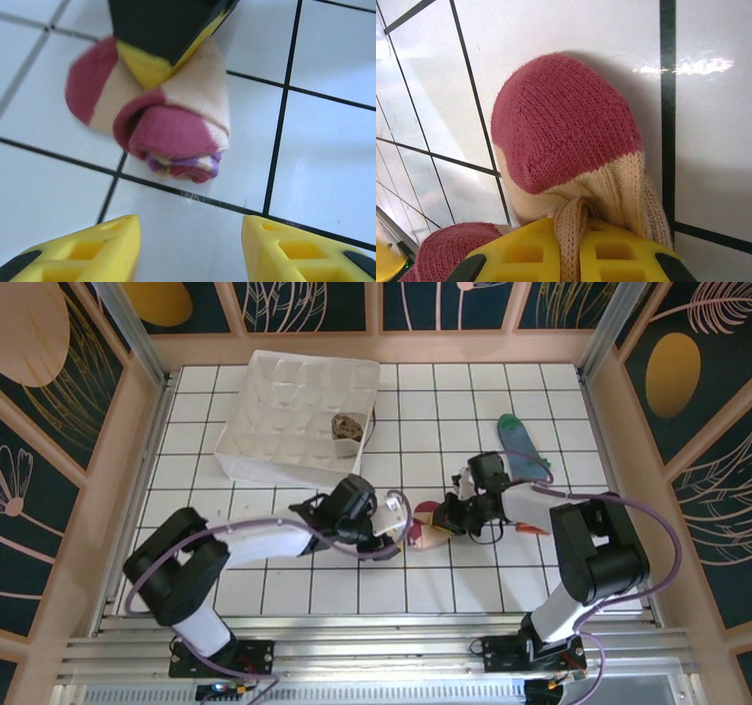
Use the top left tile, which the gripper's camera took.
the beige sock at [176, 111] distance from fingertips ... 5.1cm
